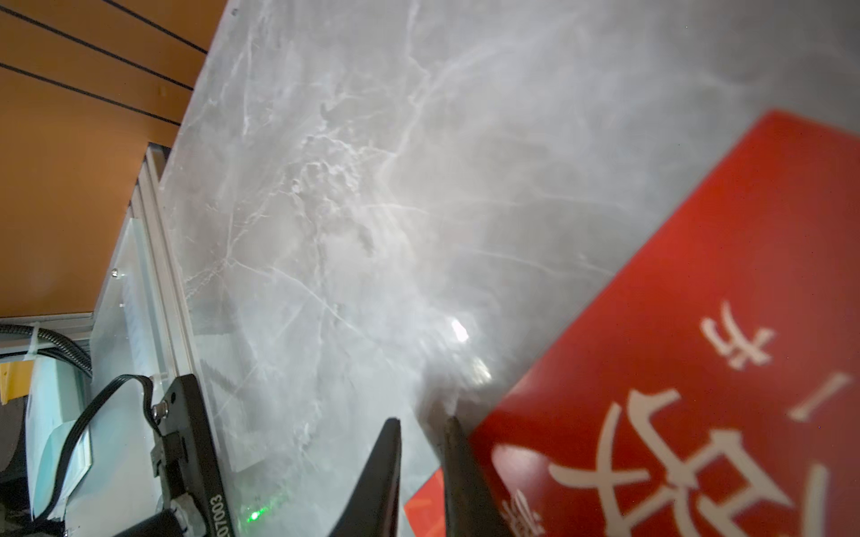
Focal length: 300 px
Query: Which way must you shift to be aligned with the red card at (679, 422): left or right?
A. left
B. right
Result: B.
